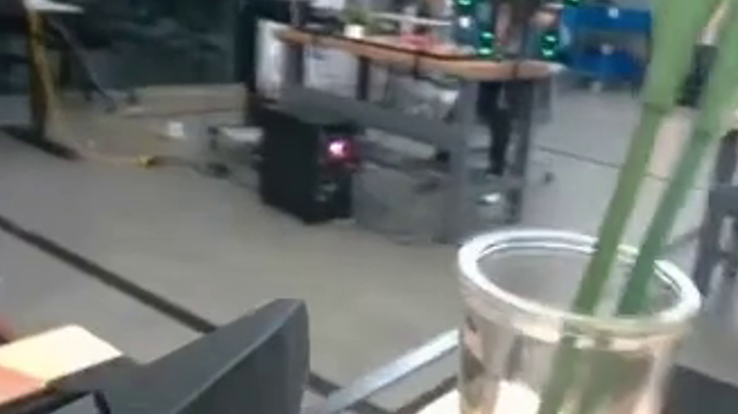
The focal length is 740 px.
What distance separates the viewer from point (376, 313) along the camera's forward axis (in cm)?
266.3

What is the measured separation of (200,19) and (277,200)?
1.808 metres

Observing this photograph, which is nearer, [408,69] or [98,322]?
[98,322]

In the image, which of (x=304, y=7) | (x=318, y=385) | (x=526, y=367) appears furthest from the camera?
(x=304, y=7)

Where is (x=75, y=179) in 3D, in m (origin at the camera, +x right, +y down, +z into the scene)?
(-1.366, -0.129, 3.809)

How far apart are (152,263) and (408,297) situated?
96.4 centimetres

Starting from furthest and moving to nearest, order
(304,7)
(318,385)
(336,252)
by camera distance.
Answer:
(304,7) → (336,252) → (318,385)

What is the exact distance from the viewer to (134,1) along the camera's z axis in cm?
470.1

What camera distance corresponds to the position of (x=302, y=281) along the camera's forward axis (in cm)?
287.5

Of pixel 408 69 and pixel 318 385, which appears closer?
pixel 318 385

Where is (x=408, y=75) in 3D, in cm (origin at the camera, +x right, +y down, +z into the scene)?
(20.3, -63.4, 358.0)

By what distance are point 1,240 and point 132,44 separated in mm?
2033

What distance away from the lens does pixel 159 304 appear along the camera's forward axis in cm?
260.4

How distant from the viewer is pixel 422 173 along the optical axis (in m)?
3.475

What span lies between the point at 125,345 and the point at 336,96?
180.0 cm

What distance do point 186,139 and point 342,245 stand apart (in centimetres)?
163.7

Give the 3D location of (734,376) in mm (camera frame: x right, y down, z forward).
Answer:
(1239, 581, 2319)

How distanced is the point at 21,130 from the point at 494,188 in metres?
2.705

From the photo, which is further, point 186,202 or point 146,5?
point 146,5

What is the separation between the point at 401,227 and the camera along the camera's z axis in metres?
3.505

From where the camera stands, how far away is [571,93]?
214.74 inches

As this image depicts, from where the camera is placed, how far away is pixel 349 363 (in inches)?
91.91

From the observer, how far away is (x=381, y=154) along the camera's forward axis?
3.527 meters
